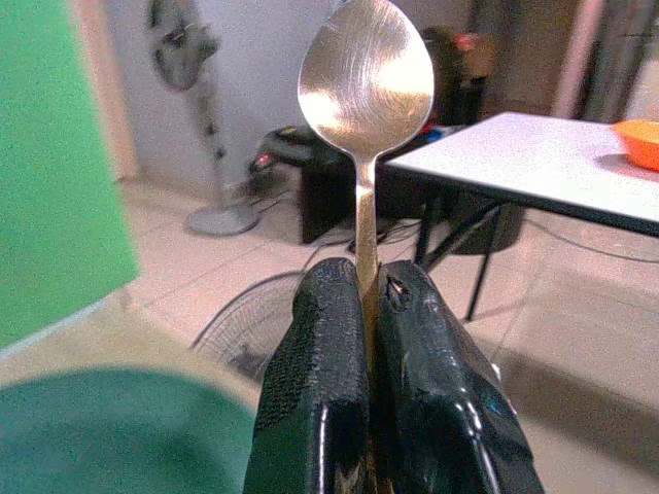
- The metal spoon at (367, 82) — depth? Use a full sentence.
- The metal spoon at (367, 82) sits 12.4 cm from the camera.
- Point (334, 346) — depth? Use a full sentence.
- Point (334, 346) sits 6.4 cm from the camera.
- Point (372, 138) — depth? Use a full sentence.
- Point (372, 138) sits 12.4 cm from the camera.
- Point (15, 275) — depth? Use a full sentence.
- Point (15, 275) sits 29.5 cm from the camera.
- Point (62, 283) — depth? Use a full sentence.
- Point (62, 283) sits 32.2 cm from the camera.
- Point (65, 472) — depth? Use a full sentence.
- Point (65, 472) sits 20.3 cm from the camera.
